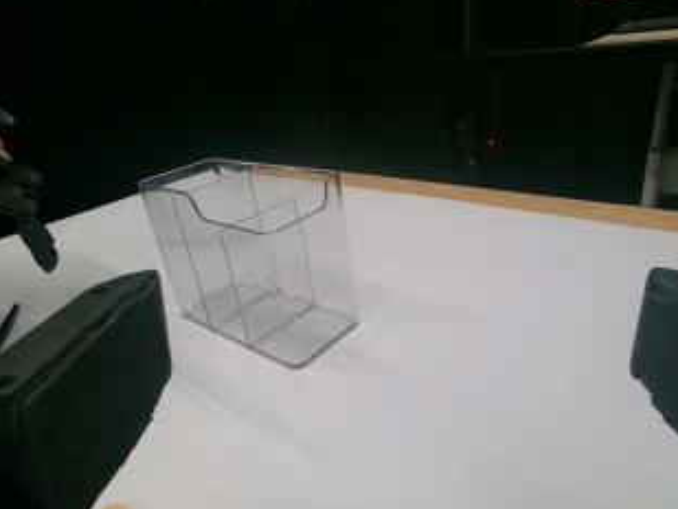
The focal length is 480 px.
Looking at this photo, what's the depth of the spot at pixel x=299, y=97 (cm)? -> Approximately 159.3 cm.
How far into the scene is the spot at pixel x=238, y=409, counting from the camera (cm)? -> Approximately 25.7 cm.
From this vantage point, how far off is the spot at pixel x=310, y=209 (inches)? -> Approximately 11.8 in.
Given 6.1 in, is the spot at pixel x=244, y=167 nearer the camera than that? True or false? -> False.
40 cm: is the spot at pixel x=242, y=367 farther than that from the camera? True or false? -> False.
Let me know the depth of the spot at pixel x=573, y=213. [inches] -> Approximately 18.3 in.
